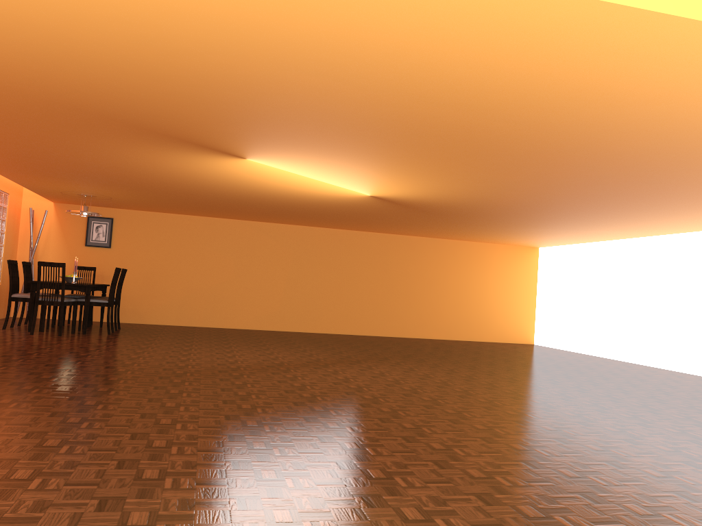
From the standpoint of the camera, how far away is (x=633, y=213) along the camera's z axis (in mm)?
6301

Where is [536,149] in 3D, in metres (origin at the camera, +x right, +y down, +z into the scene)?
(1.22, -0.74, 3.99)

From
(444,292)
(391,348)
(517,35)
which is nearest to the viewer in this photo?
(517,35)

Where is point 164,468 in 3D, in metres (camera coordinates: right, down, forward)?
(-0.69, 0.76, 2.25)

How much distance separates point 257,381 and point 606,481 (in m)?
2.63

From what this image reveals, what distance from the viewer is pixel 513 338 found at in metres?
10.6

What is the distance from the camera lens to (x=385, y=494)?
212cm

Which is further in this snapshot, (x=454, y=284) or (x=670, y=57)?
(x=454, y=284)

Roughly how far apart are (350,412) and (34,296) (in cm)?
492

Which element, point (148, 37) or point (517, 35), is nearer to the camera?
point (517, 35)

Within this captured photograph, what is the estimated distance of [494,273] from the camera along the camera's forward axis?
10.6 metres

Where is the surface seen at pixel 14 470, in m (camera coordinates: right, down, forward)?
(-1.17, 0.72, 2.11)

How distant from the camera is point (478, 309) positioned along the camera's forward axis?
10500 millimetres

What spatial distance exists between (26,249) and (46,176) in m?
2.85

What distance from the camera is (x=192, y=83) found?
3126 millimetres

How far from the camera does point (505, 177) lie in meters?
4.95

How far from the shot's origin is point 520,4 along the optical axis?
6.78 feet

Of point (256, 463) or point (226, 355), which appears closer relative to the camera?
point (256, 463)

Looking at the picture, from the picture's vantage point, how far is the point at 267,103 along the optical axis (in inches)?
133

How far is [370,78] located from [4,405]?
8.10ft

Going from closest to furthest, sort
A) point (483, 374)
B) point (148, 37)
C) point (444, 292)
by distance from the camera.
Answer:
1. point (148, 37)
2. point (483, 374)
3. point (444, 292)

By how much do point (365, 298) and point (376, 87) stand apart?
7.19m

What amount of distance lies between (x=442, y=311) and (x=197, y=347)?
504 centimetres
